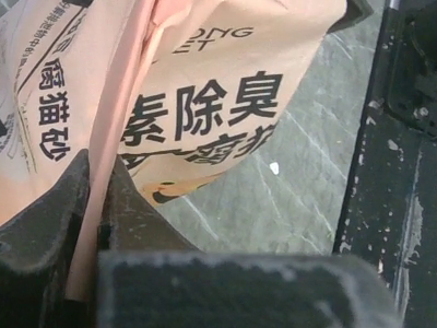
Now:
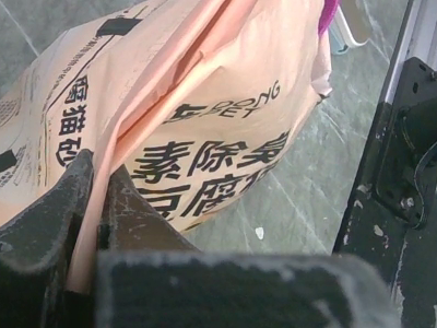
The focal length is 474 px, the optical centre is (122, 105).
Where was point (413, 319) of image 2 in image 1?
[432, 227]
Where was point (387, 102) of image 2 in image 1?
[392, 8]
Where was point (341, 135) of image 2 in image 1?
[348, 51]
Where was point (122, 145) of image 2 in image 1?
moved
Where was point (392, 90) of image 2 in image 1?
out of view
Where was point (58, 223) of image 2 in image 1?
on the gripper
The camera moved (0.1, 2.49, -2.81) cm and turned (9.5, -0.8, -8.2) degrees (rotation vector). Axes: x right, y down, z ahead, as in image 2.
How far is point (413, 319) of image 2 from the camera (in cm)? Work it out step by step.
Same point in image 1: (432, 227)
Lens distortion: too large to triangulate
Depth by eye ≈ 42.3 cm
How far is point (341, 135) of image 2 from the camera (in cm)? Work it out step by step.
Same point in image 1: (348, 51)
Lens distortion: small
Corrected for the turn = (348, 51) rotated by (-9.5, 0.8, 8.2) degrees = (356, 163)
Shift in y = 163 - 135 = 28 px
Pixels from centre = 163 - 105 = 58 px
Depth = (focal length * move down - pixels from centre * move ahead) / shift = (474 * 2.49 - 58 * (-2.81)) / 28 = (1180.26 - (-162.98)) / 28 = 1343.24 / 28 = 48.0 cm
